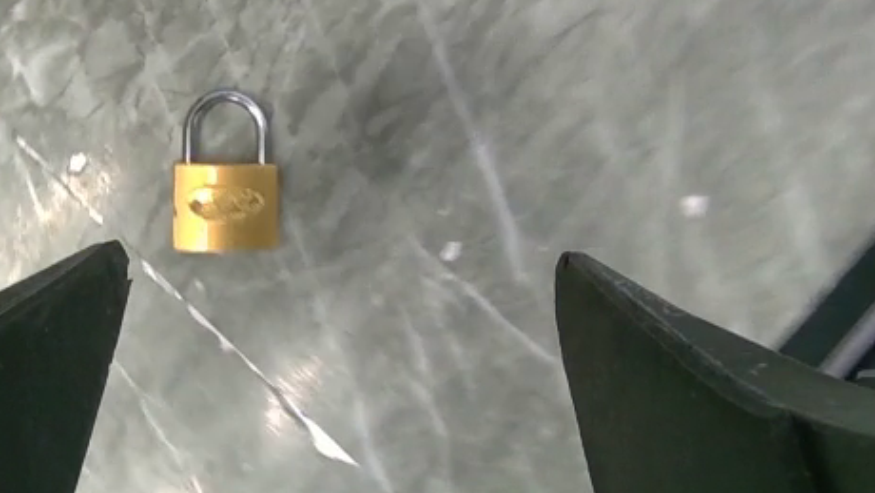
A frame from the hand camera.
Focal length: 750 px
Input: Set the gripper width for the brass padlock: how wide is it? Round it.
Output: 4 cm, roughly.
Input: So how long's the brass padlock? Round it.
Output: Estimated 6 cm.
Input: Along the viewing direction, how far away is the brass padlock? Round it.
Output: Estimated at 26 cm.
